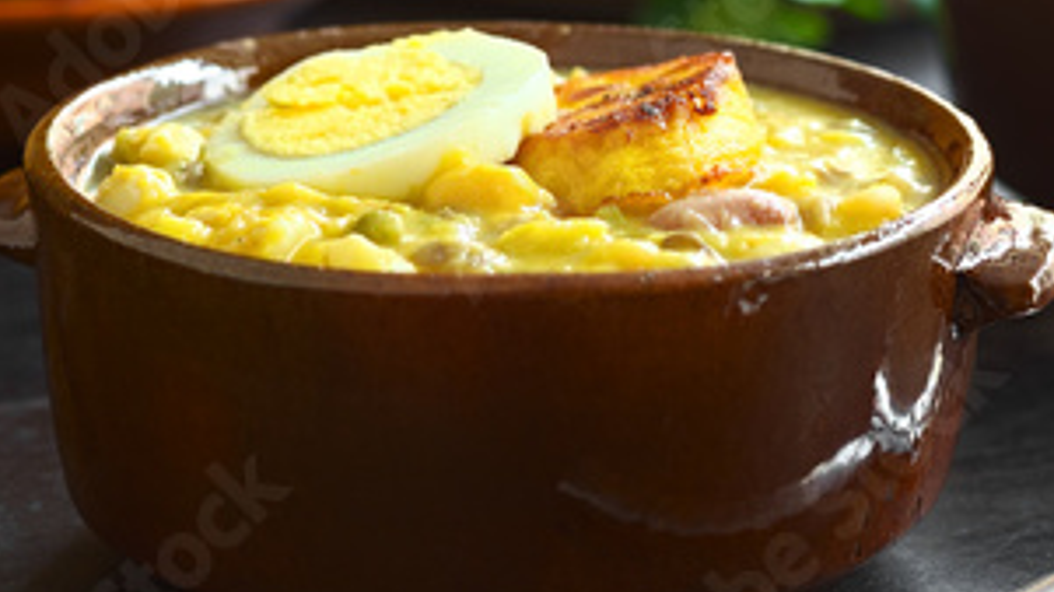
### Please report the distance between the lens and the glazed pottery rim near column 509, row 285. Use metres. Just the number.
0.528

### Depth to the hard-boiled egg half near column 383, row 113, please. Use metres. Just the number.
0.599

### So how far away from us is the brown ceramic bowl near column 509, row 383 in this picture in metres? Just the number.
0.533

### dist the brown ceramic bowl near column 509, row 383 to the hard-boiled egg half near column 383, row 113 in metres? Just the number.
0.079

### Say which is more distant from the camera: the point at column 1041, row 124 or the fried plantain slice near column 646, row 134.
point at column 1041, row 124

